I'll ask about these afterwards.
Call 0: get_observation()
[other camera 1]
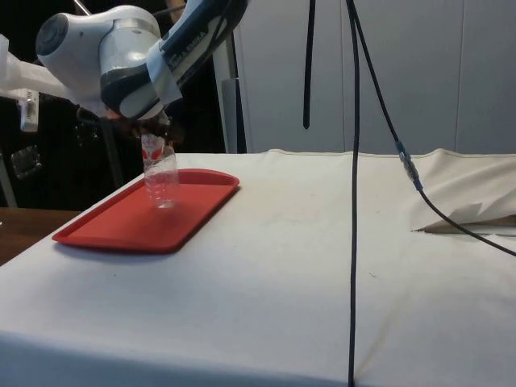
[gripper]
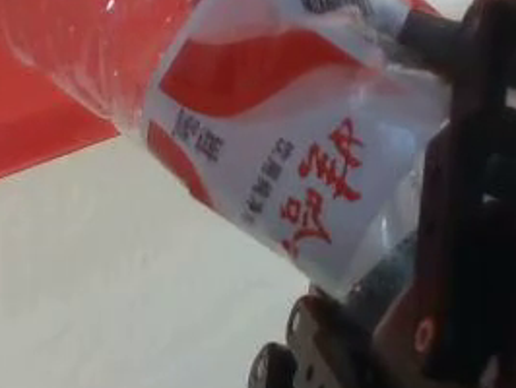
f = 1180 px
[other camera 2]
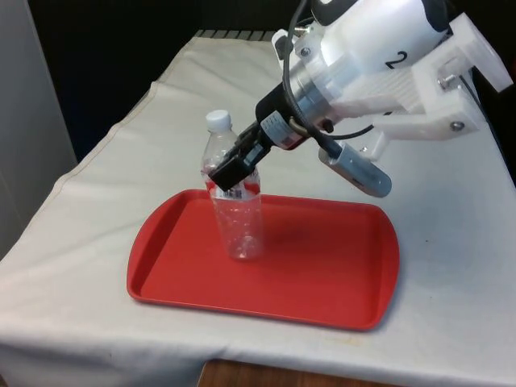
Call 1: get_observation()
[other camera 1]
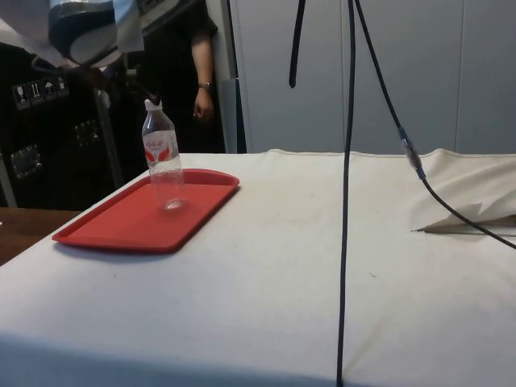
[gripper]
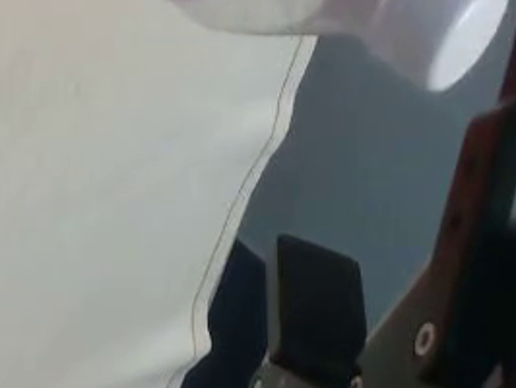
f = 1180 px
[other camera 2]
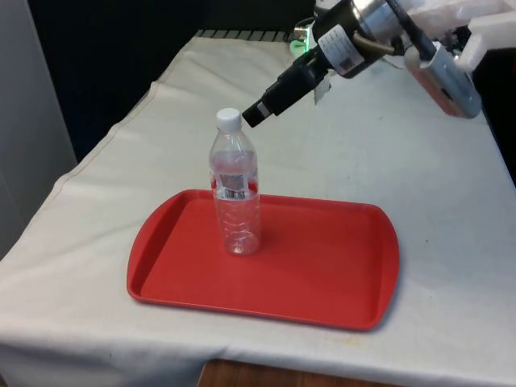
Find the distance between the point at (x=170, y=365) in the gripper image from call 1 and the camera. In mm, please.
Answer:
947
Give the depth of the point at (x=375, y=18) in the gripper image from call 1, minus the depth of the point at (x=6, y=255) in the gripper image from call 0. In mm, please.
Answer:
-179
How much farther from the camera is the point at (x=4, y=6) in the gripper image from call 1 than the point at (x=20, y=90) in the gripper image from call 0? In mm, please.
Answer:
130
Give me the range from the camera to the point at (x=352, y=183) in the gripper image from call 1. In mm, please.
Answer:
1665
